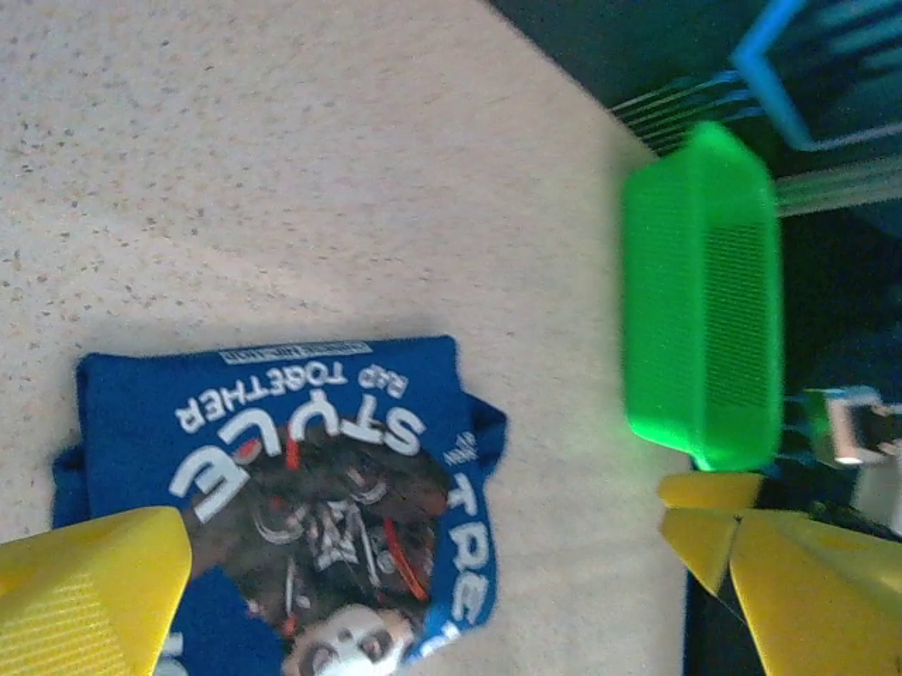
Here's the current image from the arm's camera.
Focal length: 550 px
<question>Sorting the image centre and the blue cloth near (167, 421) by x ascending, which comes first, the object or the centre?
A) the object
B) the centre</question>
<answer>A</answer>
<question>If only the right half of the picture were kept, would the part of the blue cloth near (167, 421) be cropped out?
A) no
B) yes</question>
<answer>B</answer>
